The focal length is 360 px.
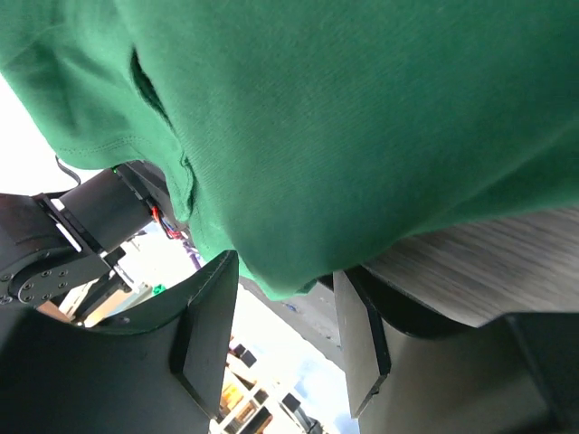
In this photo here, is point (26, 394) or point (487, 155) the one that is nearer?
point (26, 394)

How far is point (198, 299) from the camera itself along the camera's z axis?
0.09m

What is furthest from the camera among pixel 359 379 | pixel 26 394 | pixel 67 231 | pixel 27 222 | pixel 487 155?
pixel 67 231

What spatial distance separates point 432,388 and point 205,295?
0.06 m

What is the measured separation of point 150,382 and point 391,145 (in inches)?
2.31

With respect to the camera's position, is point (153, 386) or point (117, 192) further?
point (117, 192)

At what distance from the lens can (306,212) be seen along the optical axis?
0.09 metres

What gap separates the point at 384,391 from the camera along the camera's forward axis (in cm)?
7.0

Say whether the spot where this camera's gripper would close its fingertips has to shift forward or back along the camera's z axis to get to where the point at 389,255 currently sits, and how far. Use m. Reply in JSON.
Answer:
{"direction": "back", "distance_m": 0.032}

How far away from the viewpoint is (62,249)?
26.1 centimetres

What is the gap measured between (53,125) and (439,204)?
0.20 meters

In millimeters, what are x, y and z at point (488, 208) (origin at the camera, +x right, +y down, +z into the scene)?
(37, -2, 66)

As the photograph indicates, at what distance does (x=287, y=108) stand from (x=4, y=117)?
0.58m

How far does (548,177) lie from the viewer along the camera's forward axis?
56 millimetres

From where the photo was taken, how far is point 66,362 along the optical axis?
41 millimetres

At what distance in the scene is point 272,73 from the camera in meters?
0.06

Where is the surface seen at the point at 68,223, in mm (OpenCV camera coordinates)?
(-179, 6, 283)

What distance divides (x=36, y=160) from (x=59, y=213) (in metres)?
0.33

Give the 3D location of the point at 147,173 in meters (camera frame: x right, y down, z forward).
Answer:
(-0.120, -0.036, 0.296)

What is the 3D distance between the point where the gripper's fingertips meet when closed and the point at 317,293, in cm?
5.0

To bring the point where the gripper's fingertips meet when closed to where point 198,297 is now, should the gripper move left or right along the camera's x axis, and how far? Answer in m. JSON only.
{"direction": "left", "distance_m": 0.021}

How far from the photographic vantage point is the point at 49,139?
0.642 feet

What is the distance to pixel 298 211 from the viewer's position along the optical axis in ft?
0.28

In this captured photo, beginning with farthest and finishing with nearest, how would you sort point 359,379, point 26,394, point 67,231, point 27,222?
1. point 67,231
2. point 27,222
3. point 359,379
4. point 26,394

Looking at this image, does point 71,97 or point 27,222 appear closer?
point 71,97

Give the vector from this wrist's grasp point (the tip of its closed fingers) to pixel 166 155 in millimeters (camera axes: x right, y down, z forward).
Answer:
(-69, -54, 55)

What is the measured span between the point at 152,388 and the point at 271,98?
57mm
